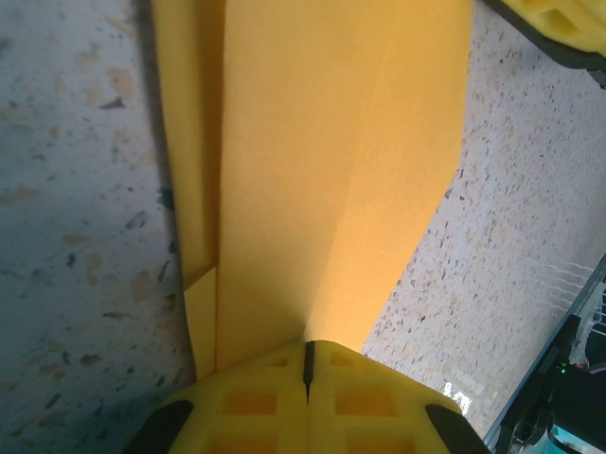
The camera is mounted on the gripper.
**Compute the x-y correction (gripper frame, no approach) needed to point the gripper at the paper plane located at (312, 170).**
The alignment correction needed for the paper plane located at (312, 170) in the gripper frame is 0.1 cm right and 4.8 cm up.

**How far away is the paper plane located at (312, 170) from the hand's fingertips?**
Distance from the claw tips to the paper plane located at (312, 170) is estimated at 4.8 cm.

